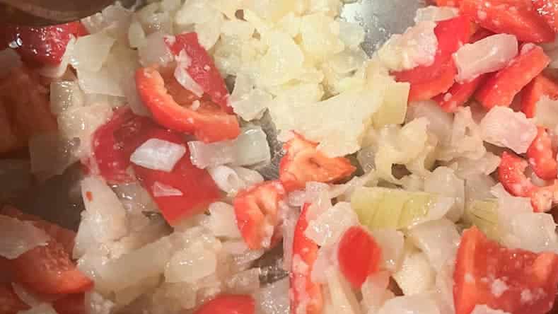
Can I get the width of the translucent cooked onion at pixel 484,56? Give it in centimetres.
0.8
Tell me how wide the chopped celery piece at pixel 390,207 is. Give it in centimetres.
0.9
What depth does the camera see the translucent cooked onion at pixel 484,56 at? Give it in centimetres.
30.1
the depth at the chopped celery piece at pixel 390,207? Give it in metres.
0.278
